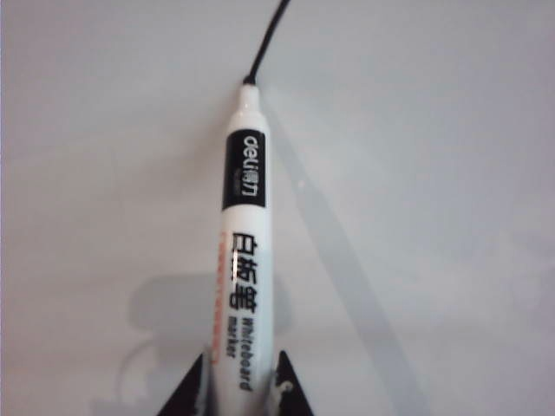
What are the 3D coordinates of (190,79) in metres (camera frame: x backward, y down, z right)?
(-0.158, -0.051, -0.037)

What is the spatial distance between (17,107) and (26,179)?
37 mm

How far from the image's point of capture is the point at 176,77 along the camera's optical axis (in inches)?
6.25

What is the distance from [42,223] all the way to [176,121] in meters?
0.105

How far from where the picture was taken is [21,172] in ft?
0.673

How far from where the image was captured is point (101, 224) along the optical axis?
0.658ft

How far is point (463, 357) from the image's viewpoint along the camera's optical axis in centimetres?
15.3

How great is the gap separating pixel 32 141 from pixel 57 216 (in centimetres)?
3.9

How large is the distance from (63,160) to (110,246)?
48 mm

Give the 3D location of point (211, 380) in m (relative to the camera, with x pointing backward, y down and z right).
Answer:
(-0.088, 0.039, -0.016)

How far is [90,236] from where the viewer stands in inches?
8.04

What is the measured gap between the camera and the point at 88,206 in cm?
20.0

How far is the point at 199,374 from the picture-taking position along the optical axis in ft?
0.287

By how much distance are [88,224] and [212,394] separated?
14.7 cm

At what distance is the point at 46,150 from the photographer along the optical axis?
0.197m

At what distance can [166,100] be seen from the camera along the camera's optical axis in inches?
6.38

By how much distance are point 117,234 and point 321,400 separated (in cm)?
12.8

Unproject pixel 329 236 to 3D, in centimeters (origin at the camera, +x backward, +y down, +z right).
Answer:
(-15.5, 1.2, 1.9)
